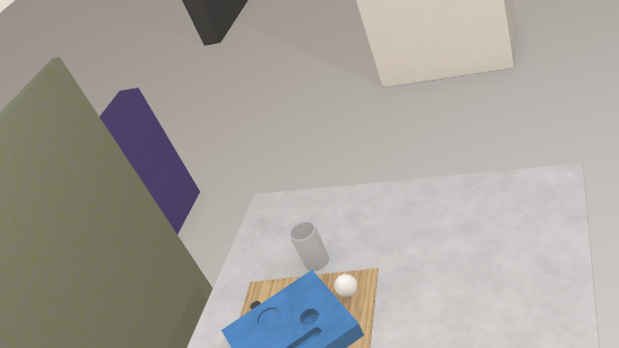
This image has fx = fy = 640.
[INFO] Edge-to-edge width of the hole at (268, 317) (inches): 2
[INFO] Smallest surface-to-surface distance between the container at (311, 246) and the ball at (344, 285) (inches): 3
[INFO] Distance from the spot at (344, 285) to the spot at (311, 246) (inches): 4
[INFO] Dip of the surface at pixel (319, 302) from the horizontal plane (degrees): 0
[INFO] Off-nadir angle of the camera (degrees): 55
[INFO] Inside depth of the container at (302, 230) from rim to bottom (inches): 3
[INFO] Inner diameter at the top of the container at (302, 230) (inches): 2
